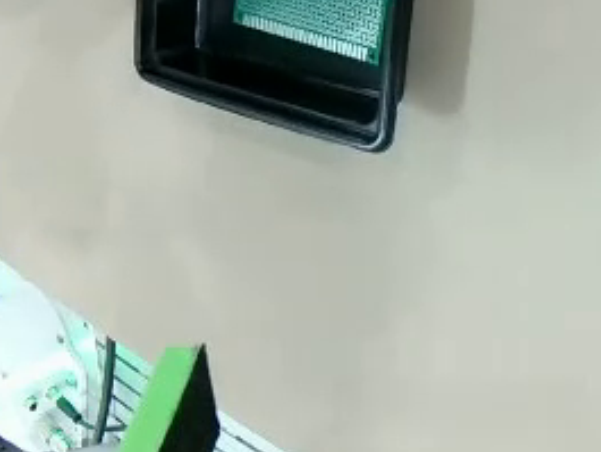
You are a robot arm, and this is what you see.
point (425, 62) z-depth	11.9 inches
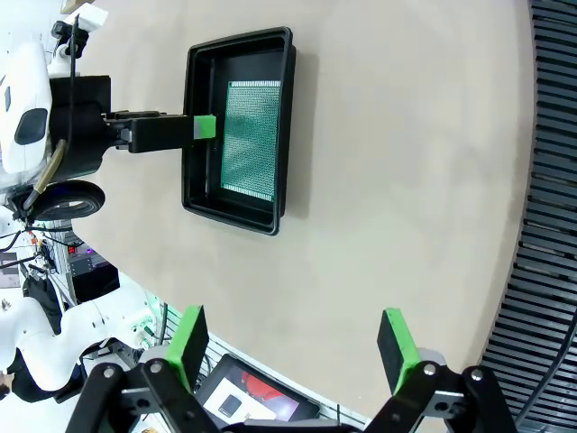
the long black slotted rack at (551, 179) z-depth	6.3 inches
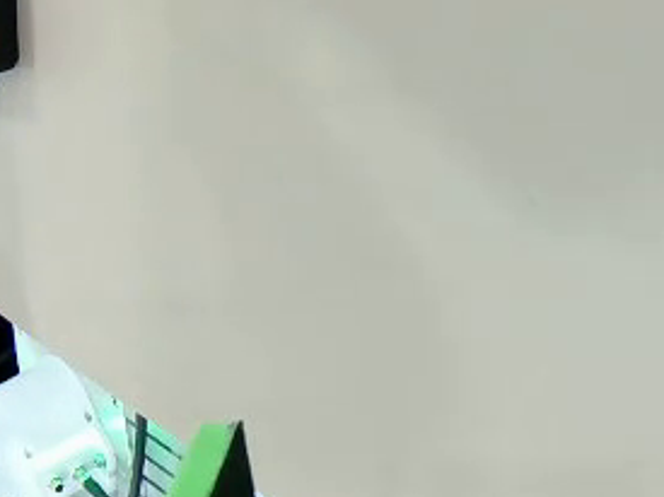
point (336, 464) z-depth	16.2 inches
